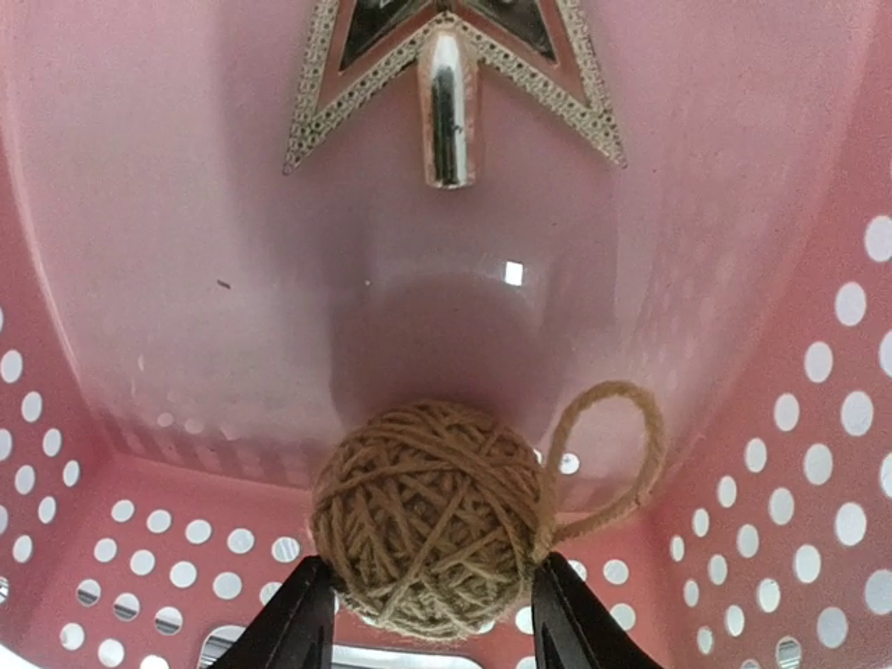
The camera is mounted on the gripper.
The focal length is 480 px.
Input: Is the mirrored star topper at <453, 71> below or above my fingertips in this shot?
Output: Above
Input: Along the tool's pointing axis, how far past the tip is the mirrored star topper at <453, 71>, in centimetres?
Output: Roughly 2.0cm
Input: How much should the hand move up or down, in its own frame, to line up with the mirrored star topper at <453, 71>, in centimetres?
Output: Up by 9.5cm
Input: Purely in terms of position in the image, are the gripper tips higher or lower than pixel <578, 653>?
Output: Higher
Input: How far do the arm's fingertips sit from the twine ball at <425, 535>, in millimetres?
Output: Roughly 15mm
